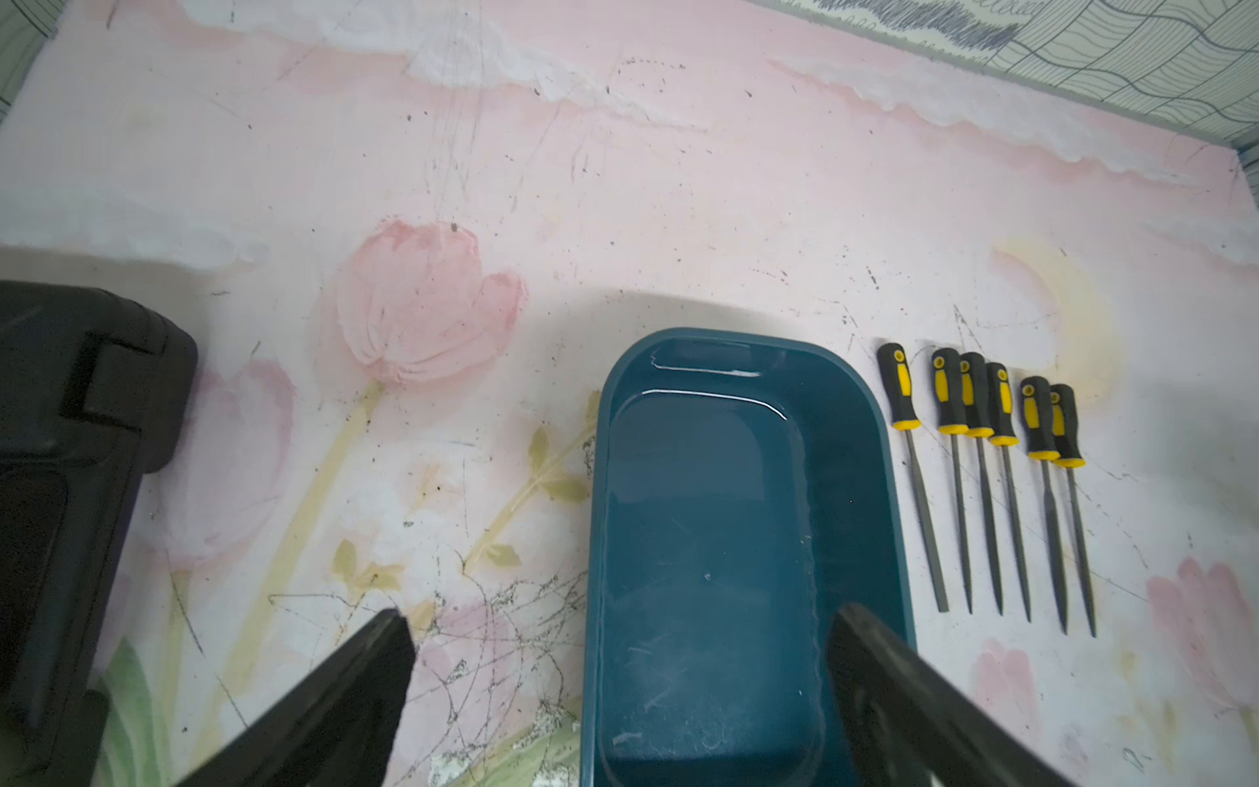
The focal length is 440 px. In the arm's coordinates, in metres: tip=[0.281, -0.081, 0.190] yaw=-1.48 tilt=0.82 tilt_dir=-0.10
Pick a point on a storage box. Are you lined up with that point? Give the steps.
Storage box: pixel (741, 545)
Going straight down, the gripper lands at: (561, 580)
Gap right in the picture ≈ 0.113 m
Gap up in the picture ≈ 0.018 m
Picture right, in the arm's axes = (cos(yaw), sin(yaw)) = (cos(-1.48), sin(-1.48)) = (0.091, -0.996)
Picture up, in the arm's axes = (-sin(yaw), cos(yaw)) = (0.996, 0.091)
Move = gap right × picture right + gap up × picture up = 0.113 × (0.091, -0.996) + 0.018 × (0.996, 0.091) = (0.028, -0.111) m
New position = tip + move = (0.281, -0.081) + (0.028, -0.111) = (0.309, -0.192) m
Distance to move = √(0.028² + (-0.111)²) = 0.114 m
Lined up (within 0.02 m)? 0.114 ≥ 0.02, so no
